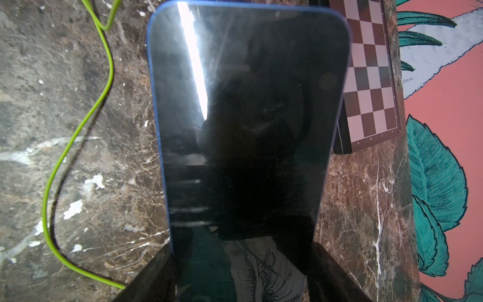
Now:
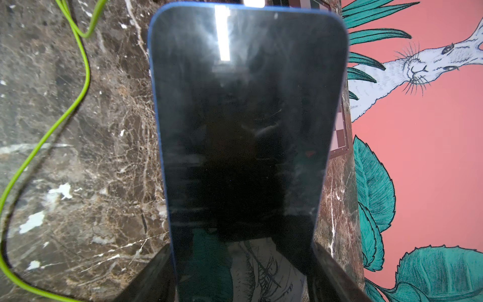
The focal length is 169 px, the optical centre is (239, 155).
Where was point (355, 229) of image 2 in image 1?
[408, 227]
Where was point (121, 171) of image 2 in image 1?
[147, 161]
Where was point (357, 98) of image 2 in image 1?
[412, 69]
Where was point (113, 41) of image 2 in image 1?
[133, 30]
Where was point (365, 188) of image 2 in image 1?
[422, 178]
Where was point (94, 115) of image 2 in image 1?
[120, 107]
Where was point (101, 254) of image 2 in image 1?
[133, 241]
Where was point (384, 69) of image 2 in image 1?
[454, 25]
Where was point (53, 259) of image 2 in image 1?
[93, 243]
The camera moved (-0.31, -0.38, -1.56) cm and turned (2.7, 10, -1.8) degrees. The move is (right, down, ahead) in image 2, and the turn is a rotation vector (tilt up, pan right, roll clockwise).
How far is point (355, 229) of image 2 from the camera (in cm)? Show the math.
Match in image 1: (408, 227)
Lens distortion: small, but non-square pixels can throw off triangulation
Estimated depth ≈ 41.7 cm
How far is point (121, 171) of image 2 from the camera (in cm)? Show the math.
Match in image 1: (147, 161)
Lens distortion: small
With the camera's turn undone = (147, 161) rotated by (-2.7, -10, 1.8) degrees = (104, 166)
Shift in x = 104 − 121 = -17 px
Pixels from centre = 104 − 239 = -135 px
Depth = (focal length × move right − pixels from centre × move ahead) ÷ shift = (169 × (-0.31) − (-135) × (-1.56)) ÷ (-17) = (-52.39 − 210.6) ÷ (-17) = -262.99 ÷ (-17) = 15.5 cm
